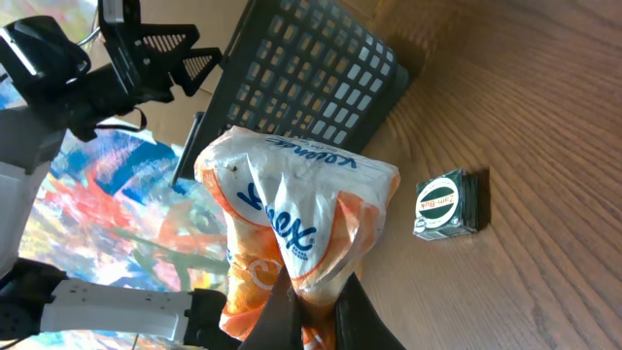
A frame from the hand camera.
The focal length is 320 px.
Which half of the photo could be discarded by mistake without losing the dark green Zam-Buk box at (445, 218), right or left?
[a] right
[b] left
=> [b]
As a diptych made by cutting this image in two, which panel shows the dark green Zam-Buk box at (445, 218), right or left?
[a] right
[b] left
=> [a]
